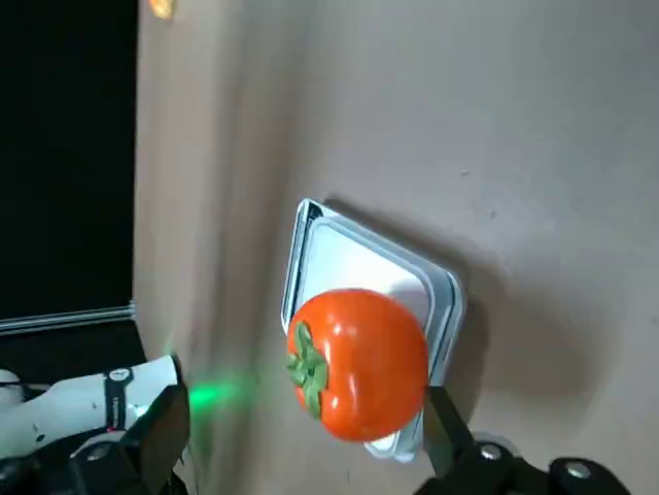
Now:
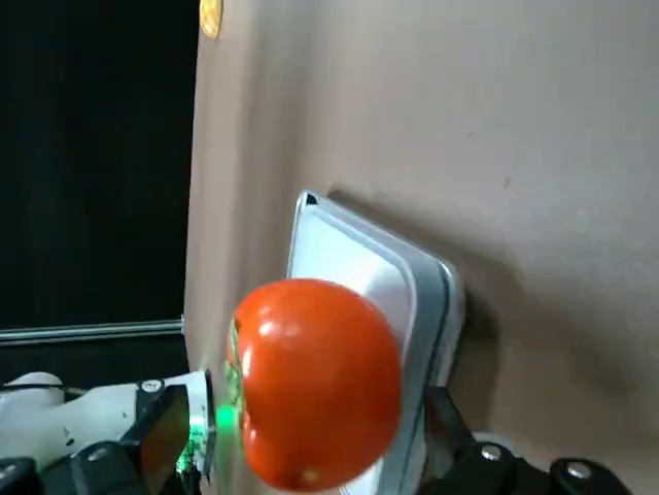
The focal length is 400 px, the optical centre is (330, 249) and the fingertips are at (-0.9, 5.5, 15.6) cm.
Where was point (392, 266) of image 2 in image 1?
[413, 276]
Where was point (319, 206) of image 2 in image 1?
[330, 218]
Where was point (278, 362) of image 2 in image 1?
[351, 354]
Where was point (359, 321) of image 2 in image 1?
[402, 320]
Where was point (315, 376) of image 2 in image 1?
[375, 363]
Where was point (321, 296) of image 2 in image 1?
[373, 304]
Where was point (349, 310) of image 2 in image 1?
[392, 313]
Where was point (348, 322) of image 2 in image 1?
[395, 322]
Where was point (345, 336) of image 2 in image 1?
[394, 332]
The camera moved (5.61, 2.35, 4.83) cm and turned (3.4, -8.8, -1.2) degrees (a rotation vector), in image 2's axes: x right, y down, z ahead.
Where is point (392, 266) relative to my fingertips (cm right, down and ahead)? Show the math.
Same point in image 1: (413, 276)
Lens distortion: small
With the camera's turn undone = (413, 276) rotated by (-3.4, 8.8, 1.2) degrees = (480, 304)
Parallax in x = 480 - 392 = 88 px
Pixels from centre = 480 - 330 = 150 px
Depth = (focal length · move right - pixels from centre · move ahead) / parallax = (400 · 5.61 - 150 · 4.83) / 88 = (2244 - 724.5) / 88 = 1519.5 / 88 = 17.3 cm
Right of the camera = (x - centre x) · depth / focal length = (392 - 330) · 17.3 / 400 = 2.7 cm
Down from the camera = (y - centre y) · depth / focal length = (266 - 249) · 17.3 / 400 = 0.7 cm
Offset = (right, down, depth) - fingertips = (2.7, 0.7, 17.3) - (-0.9, 5.5, 15.6) = (3.6, -4.8, 1.7) cm
Would closing now pinch that exact spot? no
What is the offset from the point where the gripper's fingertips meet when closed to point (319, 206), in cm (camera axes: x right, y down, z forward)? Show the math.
Same point in image 1: (330, 218)
Lens distortion: small
With the camera's turn undone = (330, 218) rotated by (-3.4, 8.8, 1.2) degrees = (392, 242)
Parallax in x = 392 - 319 = 73 px
Pixels from centre = 392 - 330 = 62 px
Depth = (focal length · move right - pixels from centre · move ahead) / parallax = (400 · 5.61 - 62 · 4.83) / 73 = (2244 - 299.46) / 73 = 1944.54 / 73 = 26.6 cm
Right of the camera = (x - centre x) · depth / focal length = (319 - 330) · 26.6 / 400 = -0.7 cm
Down from the camera = (y - centre y) · depth / focal length = (206 - 249) · 26.6 / 400 = -2.9 cm
Offset = (right, down, depth) - fingertips = (-0.7, -2.9, 26.6) - (-0.9, 5.5, 15.6) = (0.2, -8.4, 11.0) cm
Would closing now pinch that exact spot? no
